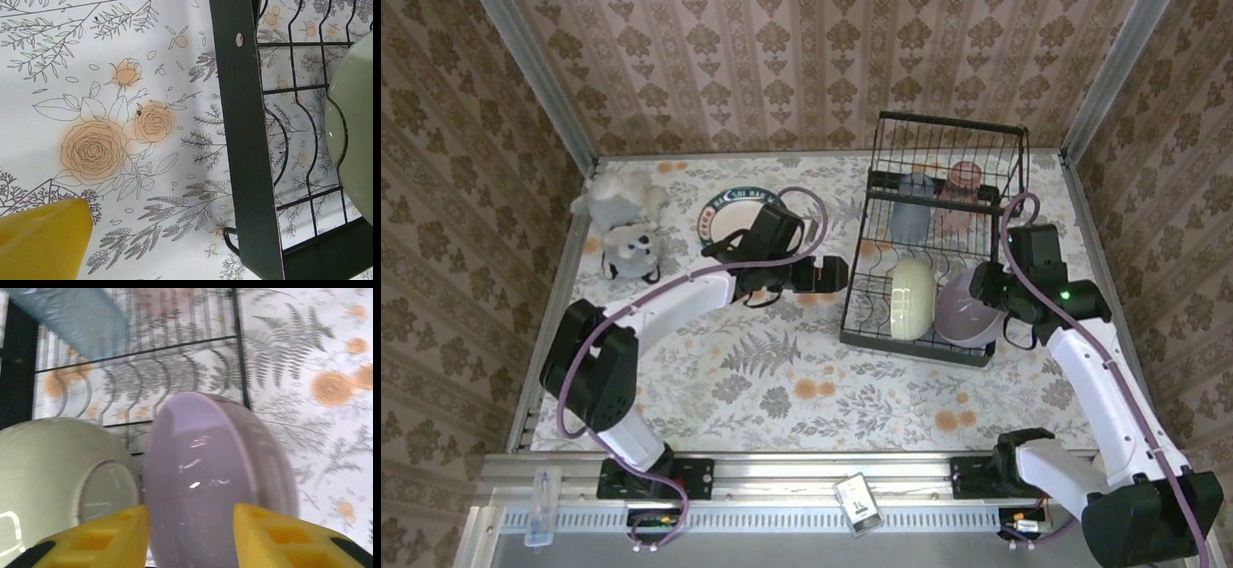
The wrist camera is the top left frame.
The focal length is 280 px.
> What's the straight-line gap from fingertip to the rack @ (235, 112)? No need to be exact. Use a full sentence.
From the fingertips, the distance to the rack @ (235, 112) comes to 10 cm.
